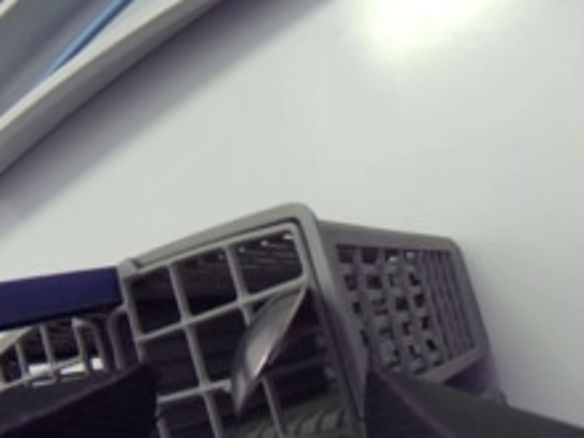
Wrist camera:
(1) Find the depth of point x=386, y=30. Tell me briefly.
Solution: Depth: 10.1 in.
(2) Straight-line distance, point x=439, y=200 to point x=126, y=51? Tell me briefly.
Solution: Around 6.9 in.
(3) For this image, determine the depth of point x=126, y=51. Tell me briefly.
Solution: Somewhere near 11.7 in.
(4) depth of point x=70, y=123 relative to point x=226, y=258, how much more
Tell me briefly.
Solution: About 8.9 in further away.
(5) Which lies at a shorter distance from the camera: point x=237, y=282 or point x=439, y=200? Tell me briefly.
Solution: Point x=237, y=282, it seems.
